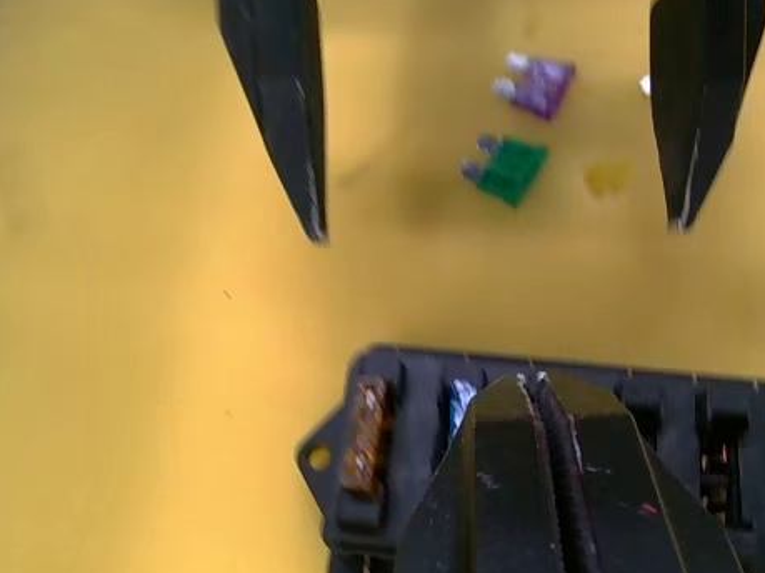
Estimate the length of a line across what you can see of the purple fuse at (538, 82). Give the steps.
Real size ≈ 1.8 cm
Opposite edges: (508, 68), (564, 94)
Size in pixels = √((564 − 508)² + (94 − 68)²) = 62 px
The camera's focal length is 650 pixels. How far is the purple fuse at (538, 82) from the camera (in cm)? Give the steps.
Depth = focal length × real size ÷ size in pixels = 650 × 1.8 ÷ 62 = 18.9 cm
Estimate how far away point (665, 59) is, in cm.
13.5
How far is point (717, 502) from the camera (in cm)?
11.2
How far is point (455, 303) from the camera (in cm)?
15.0
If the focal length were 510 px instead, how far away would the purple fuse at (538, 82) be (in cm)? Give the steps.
Depth = focal length × real size ÷ size in pixels = 510 × 1.8 ÷ 62 = 14.8 cm
